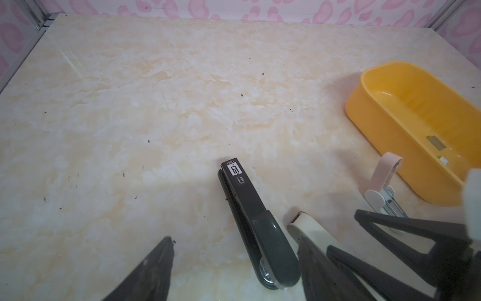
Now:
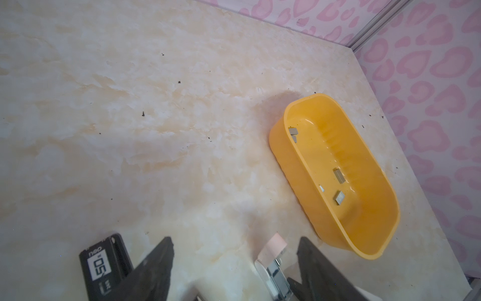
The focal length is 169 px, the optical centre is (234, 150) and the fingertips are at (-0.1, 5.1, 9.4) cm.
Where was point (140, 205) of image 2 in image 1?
[247, 150]
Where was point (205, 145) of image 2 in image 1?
[288, 114]
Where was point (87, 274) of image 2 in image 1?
[228, 173]
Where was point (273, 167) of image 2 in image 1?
[352, 132]
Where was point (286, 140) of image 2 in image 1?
[365, 99]
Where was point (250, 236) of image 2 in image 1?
[337, 183]
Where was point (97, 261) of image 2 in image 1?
[233, 167]
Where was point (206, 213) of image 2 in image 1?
[295, 160]
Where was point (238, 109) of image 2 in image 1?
[312, 88]
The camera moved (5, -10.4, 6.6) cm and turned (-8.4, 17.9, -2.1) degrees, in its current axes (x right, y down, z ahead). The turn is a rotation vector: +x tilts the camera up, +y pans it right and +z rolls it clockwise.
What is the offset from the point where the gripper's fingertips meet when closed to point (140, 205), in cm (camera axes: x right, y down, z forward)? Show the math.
Same point in image 1: (247, 150)
Lens distortion: small
Corrected for the turn = (247, 150) rotated by (8.4, -17.9, 2.1) degrees = (194, 124)
Parallax in y = 124 − 205 = -81 px
Pixels from centre = 124 − 150 = -26 px
Depth = (focal length × move down − pixels from centre × move ahead) ÷ parallax = (169 × (-10.4) − (-26) × 6.6) ÷ (-81) = (-1757.6 − (-171.6)) ÷ (-81) = -1586 ÷ (-81) = 19.6 cm
Right of the camera ≈ -10.9 cm
Down from the camera ≈ 6.0 cm
Offset = (right, down, depth) − fingertips = (-10.9, 6.0, 19.6) − (-0.1, 5.1, 9.4) = (-10.8, 0.9, 10.2) cm
Would closing now pinch that exact spot? no
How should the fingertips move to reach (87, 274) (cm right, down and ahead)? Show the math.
Same point in image 1: (228, 173)
Lens distortion: small
Corrected for the turn = (228, 173) rotated by (8.4, -17.9, 2.1) degrees = (173, 147)
Parallax in y = 147 − 274 = -127 px
Pixels from centre = 147 − 150 = -3 px
Depth = (focal length × move down − pixels from centre × move ahead) ÷ parallax = (169 × (-10.4) − (-3) × 6.6) ÷ (-127) = (-1757.6 − (-19.8)) ÷ (-127) = -1737.8 ÷ (-127) = 13.7 cm
Right of the camera ≈ -12.0 cm
Down from the camera ≈ 9.4 cm
Offset = (right, down, depth) − fingertips = (-12.0, 9.4, 13.7) − (-0.1, 5.1, 9.4) = (-11.9, 4.3, 4.3) cm
Would closing now pinch that exact spot? no
